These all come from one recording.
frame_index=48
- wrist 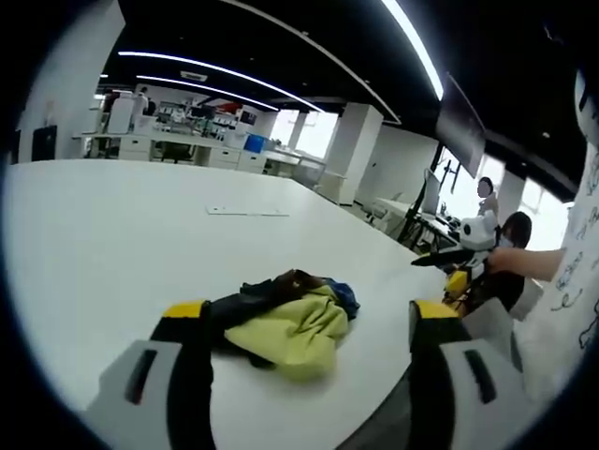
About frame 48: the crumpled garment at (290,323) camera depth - 223 mm.
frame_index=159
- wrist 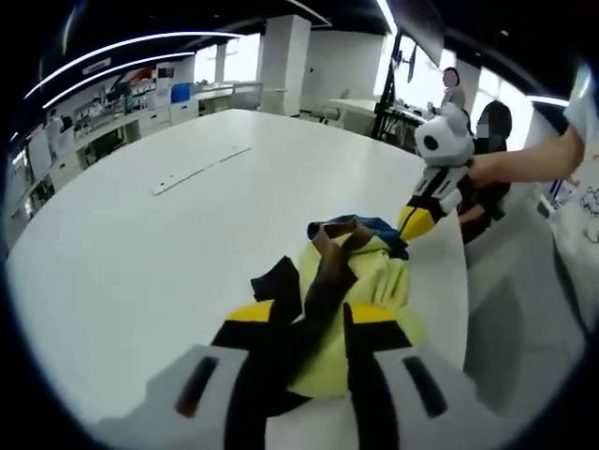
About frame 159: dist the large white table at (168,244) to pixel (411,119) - 932 mm.
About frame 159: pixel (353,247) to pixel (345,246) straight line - 8 mm.
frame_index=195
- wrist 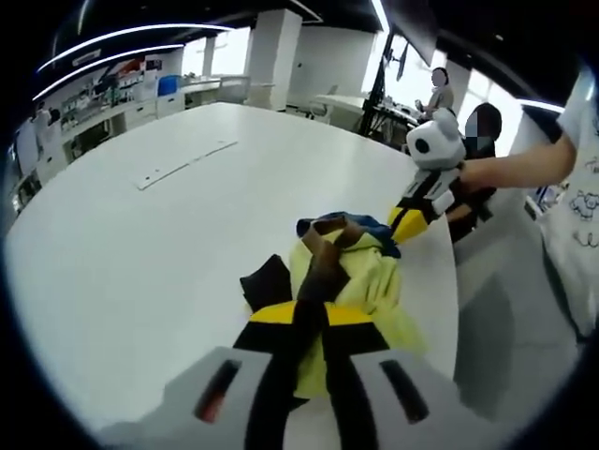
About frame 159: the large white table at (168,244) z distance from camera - 233 mm.
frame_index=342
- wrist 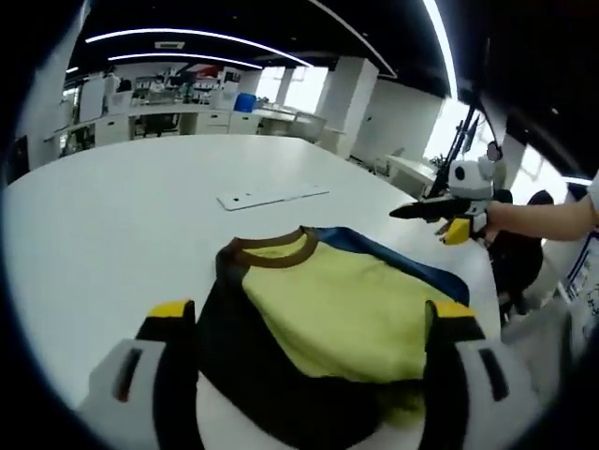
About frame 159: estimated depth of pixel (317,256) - 197 mm.
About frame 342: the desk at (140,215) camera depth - 237 mm.
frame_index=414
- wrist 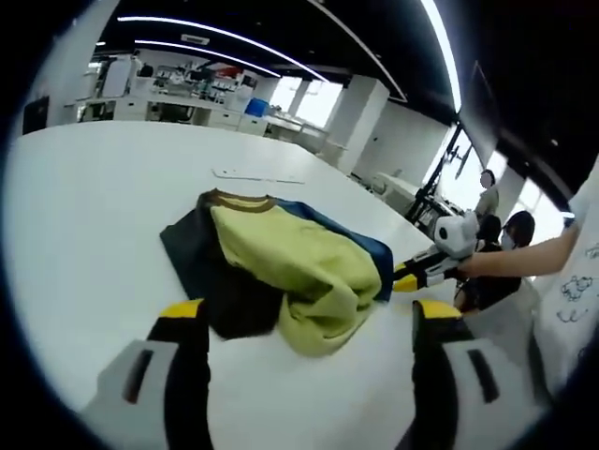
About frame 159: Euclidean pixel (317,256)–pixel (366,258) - 52 mm.
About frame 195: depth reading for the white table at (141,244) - 200 mm.
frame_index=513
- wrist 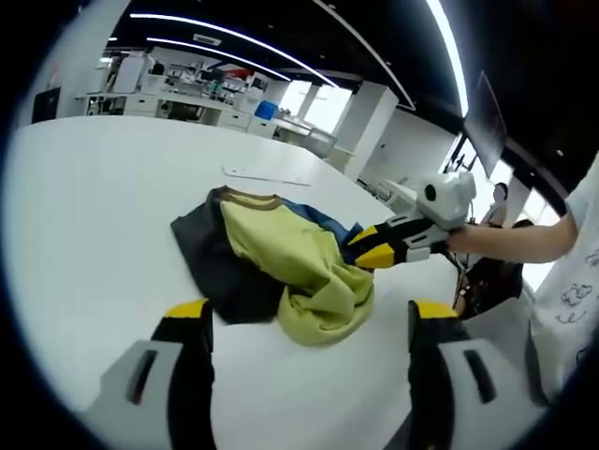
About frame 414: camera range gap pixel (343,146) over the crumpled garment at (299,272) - 3800 mm.
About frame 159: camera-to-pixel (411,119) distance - 696 mm.
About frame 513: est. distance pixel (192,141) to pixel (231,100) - 6314 mm.
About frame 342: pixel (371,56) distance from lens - 3055 mm.
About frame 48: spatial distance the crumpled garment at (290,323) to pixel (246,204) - 515 mm.
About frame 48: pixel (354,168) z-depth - 4544 mm.
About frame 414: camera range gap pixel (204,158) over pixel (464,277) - 206 mm.
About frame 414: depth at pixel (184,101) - 1796 mm.
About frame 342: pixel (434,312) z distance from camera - 83 mm.
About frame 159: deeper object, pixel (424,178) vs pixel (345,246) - Pixel (424,178).
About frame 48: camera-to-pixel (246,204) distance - 665 mm.
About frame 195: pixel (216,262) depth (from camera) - 214 mm.
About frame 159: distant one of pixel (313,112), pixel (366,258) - Pixel (313,112).
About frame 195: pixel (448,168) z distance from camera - 222 mm.
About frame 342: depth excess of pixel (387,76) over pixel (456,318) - 3840 mm.
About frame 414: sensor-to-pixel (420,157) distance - 4240 mm.
